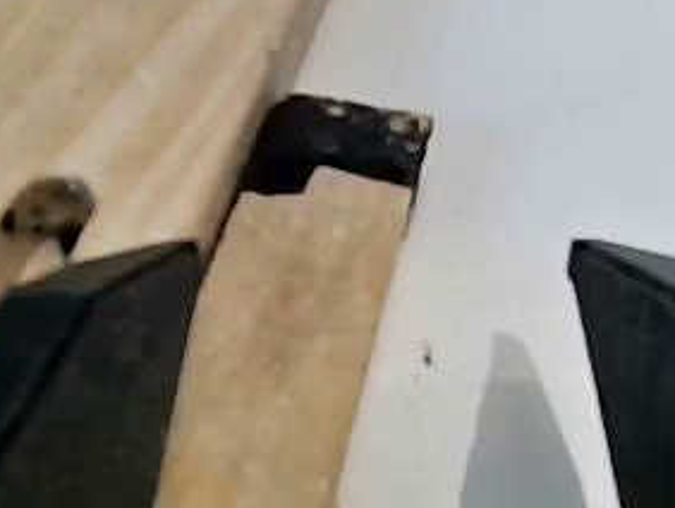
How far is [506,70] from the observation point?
135mm

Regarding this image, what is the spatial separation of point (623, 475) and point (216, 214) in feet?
0.222

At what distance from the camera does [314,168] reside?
122 millimetres

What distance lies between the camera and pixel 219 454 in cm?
9.6

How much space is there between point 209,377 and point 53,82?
5.5 cm

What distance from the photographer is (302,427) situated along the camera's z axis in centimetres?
9.9

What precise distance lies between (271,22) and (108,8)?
28 millimetres

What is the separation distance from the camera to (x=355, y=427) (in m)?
0.109

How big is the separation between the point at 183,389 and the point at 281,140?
0.153 ft

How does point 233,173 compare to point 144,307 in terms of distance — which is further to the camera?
point 233,173

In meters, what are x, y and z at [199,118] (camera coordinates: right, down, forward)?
(-0.022, -0.022, 0.115)

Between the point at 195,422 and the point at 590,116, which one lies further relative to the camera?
the point at 590,116

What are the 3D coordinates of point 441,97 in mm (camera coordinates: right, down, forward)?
(20, -30, 136)

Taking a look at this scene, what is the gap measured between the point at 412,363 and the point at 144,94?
0.198 ft

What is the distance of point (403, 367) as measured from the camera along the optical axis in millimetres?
112

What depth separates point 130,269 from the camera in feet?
0.271

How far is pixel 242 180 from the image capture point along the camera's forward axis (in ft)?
0.395

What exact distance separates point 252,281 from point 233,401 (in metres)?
0.019

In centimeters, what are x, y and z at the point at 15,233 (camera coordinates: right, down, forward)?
(-4.7, -0.3, 10.8)

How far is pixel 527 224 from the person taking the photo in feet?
0.401
